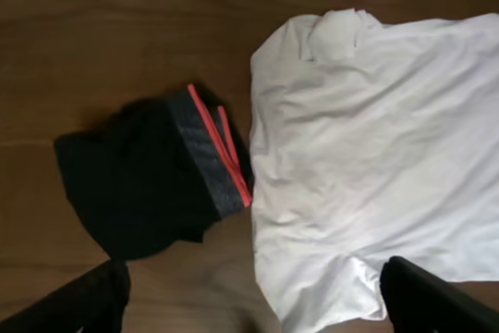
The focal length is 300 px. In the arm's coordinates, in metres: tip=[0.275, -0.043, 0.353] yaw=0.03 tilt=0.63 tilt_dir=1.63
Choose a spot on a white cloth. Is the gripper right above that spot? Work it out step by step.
White cloth: pixel (400, 147)
Going straight down, the gripper lands at: (258, 230)
Error right in the picture: about 0.218 m
Error up in the picture: about 0.131 m
Picture right, in the arm's axes = (cos(yaw), sin(yaw)) = (cos(0.03), sin(0.03)) = (1.000, 0.030)
Picture up, in the arm's axes = (-sin(yaw), cos(yaw)) = (-0.030, 1.000)
Move = error right * picture right + error up * picture up = 0.218 * (1.000, 0.030) + 0.131 * (-0.030, 1.000) = (0.214, 0.138) m
New position = tip + move = (0.275, -0.043) + (0.214, 0.138) = (0.489, 0.095) m
Distance to move = sqrt(0.214^2 + 0.138^2) = 0.255 m
Lined up (within 0.02 m)? 0.255 >= 0.02, so no
